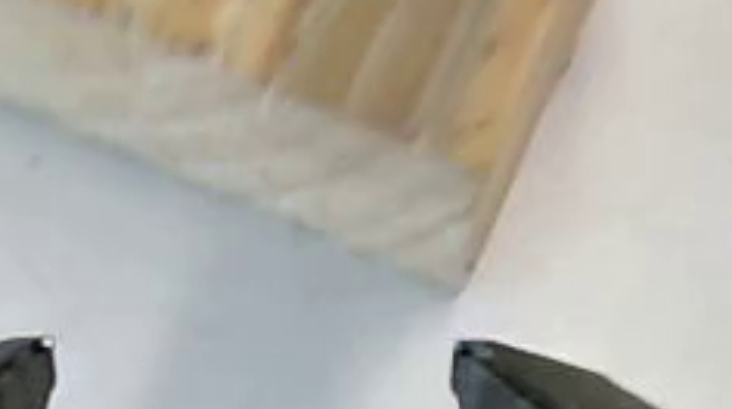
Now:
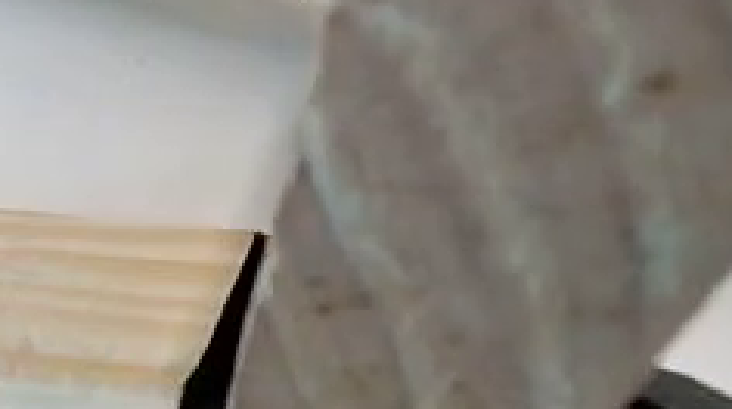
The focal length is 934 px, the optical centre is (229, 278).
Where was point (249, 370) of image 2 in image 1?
moved
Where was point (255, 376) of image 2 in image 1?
moved
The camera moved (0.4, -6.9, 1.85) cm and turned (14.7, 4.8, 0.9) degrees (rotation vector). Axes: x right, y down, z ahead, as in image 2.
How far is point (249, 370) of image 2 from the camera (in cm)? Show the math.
In image 1: it moved, so can't triangulate
Depth by eye: about 7.9 cm
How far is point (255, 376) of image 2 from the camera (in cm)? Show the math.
In image 1: it moved, so can't triangulate
Depth by eye: about 7.9 cm
